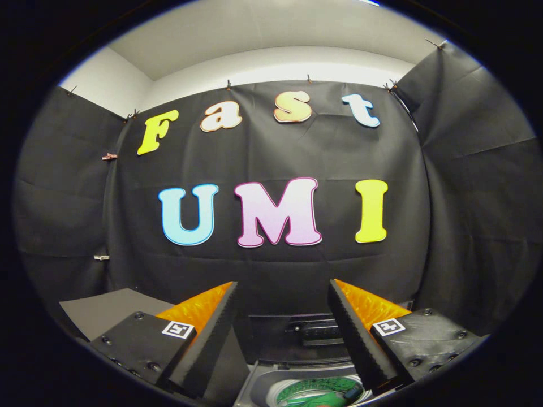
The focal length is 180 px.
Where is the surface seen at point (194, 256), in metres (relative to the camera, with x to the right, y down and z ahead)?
(-0.363, 0.282, 0.767)

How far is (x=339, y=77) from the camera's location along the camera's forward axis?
796 millimetres

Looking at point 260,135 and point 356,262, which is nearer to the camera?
point 356,262

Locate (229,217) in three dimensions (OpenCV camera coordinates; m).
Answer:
(-0.182, 0.070, 0.769)

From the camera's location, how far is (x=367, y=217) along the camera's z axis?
70.4cm

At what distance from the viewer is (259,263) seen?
0.733 metres

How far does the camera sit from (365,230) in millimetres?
699

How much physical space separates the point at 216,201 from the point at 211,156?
0.250m

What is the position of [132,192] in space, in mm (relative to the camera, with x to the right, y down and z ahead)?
(-834, -81, 848)

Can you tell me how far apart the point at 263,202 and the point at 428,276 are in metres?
0.948

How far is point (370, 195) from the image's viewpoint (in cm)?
71.2

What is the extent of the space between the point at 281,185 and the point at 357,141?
1.437 feet

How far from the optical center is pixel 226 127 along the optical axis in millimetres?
827

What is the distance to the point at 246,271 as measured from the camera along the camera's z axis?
735 millimetres

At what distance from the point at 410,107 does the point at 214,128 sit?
1.106 m

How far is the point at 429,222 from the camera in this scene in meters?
0.651

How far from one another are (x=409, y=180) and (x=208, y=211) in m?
0.963

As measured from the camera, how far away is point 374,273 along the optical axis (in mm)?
670

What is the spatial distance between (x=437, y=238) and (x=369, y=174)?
52.1 cm
